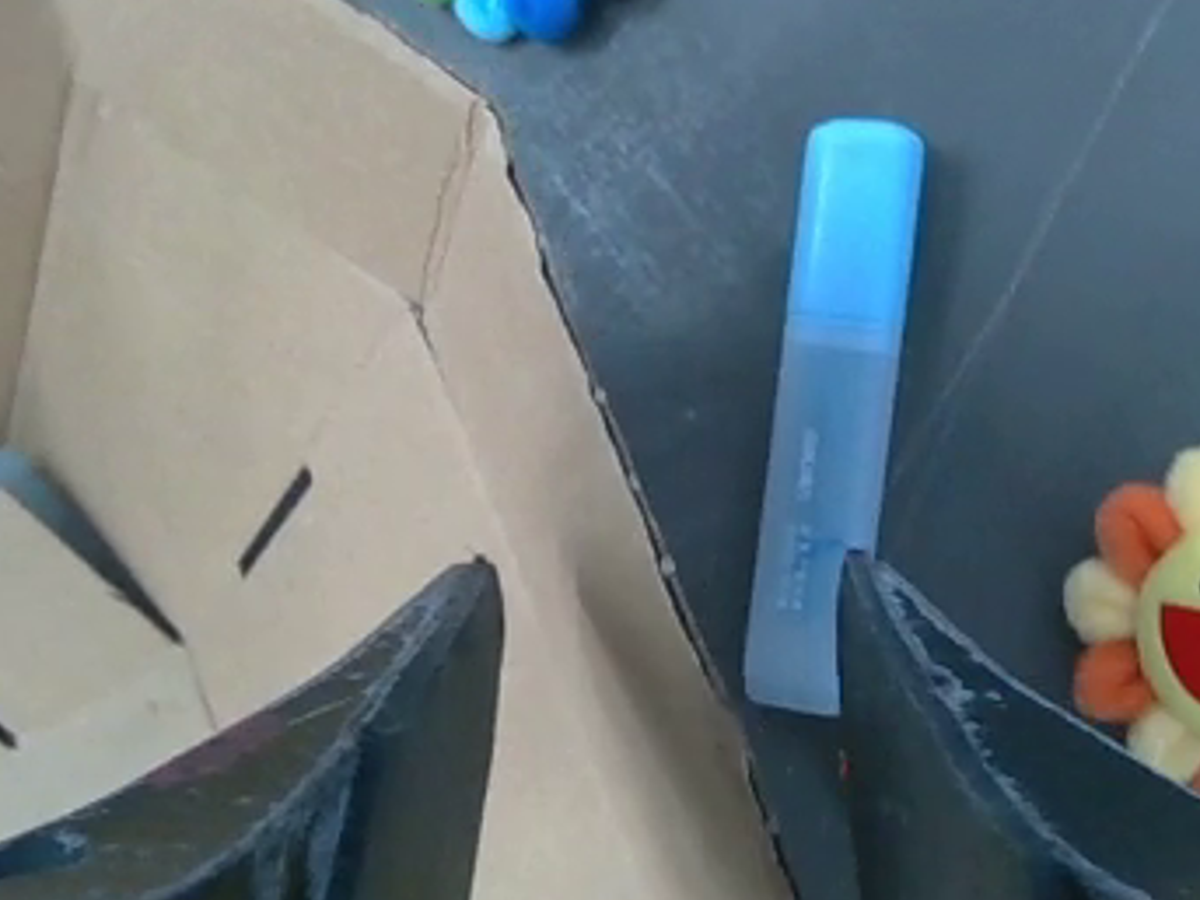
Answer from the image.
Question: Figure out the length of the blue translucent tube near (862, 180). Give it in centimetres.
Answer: 11.7cm.

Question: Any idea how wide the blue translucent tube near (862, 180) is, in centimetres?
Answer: 2.2cm.

